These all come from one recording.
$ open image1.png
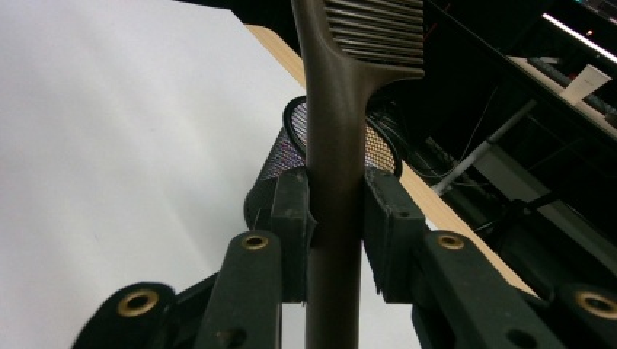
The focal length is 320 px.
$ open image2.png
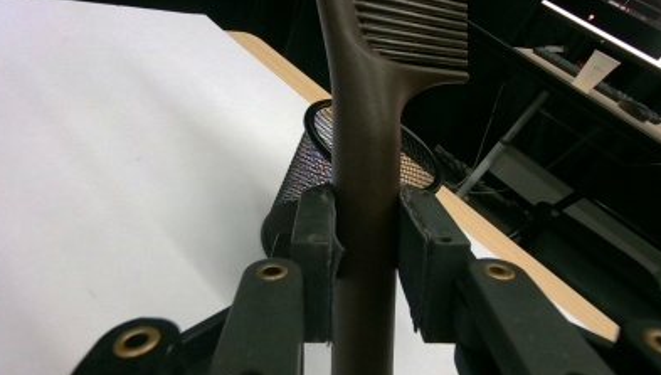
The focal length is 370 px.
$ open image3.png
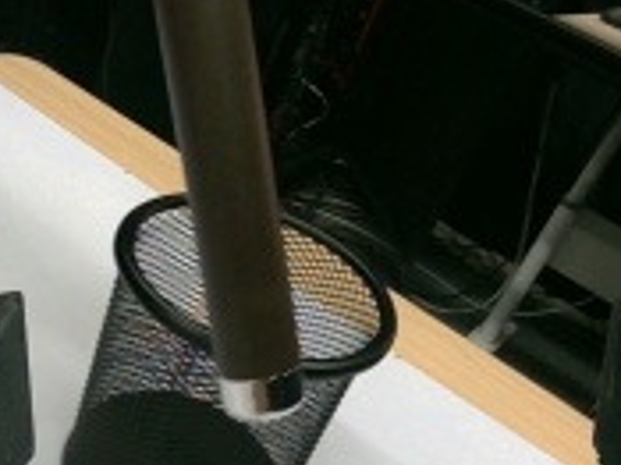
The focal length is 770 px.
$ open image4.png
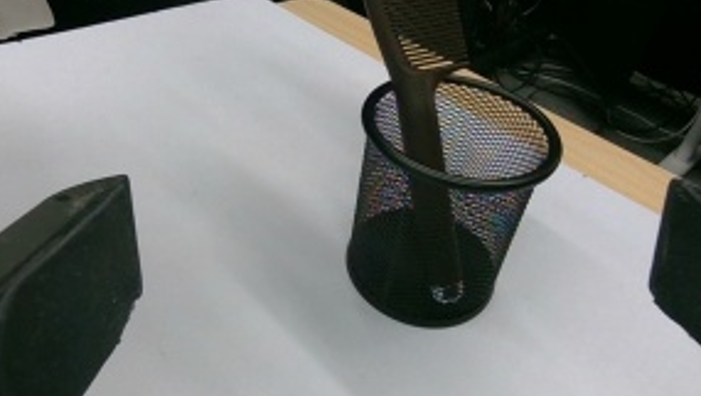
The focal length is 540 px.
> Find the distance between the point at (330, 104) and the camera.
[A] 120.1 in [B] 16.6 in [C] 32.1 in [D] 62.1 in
[B] 16.6 in
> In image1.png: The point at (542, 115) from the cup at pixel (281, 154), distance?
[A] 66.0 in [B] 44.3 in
[A] 66.0 in
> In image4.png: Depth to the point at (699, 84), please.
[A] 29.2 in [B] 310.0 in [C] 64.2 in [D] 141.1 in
[C] 64.2 in
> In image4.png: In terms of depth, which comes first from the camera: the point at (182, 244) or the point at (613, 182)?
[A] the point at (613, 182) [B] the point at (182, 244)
[B] the point at (182, 244)
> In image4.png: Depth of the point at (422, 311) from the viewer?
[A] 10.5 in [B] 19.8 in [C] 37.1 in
[A] 10.5 in
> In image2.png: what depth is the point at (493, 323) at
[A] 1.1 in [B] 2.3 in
[B] 2.3 in
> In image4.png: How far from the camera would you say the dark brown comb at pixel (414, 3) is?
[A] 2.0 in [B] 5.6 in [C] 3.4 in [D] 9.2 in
[D] 9.2 in
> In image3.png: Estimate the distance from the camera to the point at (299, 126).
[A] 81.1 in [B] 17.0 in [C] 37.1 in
[A] 81.1 in
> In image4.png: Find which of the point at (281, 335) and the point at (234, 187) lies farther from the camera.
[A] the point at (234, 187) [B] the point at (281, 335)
[A] the point at (234, 187)
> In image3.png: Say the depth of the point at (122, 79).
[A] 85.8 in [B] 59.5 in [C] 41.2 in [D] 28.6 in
[B] 59.5 in
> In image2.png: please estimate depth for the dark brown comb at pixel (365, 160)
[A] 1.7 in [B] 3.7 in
[B] 3.7 in
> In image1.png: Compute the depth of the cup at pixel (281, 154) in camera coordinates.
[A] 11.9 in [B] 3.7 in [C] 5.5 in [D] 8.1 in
[D] 8.1 in
